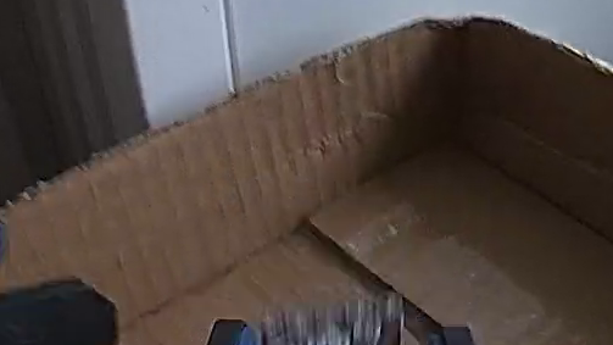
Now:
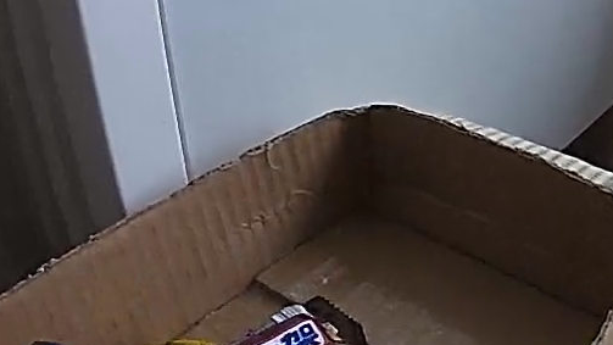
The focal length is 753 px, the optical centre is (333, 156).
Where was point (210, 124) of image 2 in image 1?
[266, 24]
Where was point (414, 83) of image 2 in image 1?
out of view
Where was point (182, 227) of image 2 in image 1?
[217, 149]
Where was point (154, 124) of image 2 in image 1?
[189, 15]
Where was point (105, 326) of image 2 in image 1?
[105, 266]
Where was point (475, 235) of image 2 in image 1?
[585, 195]
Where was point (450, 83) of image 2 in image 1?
[557, 2]
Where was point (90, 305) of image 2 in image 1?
[89, 244]
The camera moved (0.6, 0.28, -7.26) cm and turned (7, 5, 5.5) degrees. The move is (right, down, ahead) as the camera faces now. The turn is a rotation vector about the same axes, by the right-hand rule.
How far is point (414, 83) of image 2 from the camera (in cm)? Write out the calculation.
Match in image 1: out of view, so can't triangulate
Depth by eye: about 46.6 cm
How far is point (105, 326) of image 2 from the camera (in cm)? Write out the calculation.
Match in image 1: (105, 266)
Lens distortion: too large to triangulate
Depth by eye: about 29.0 cm
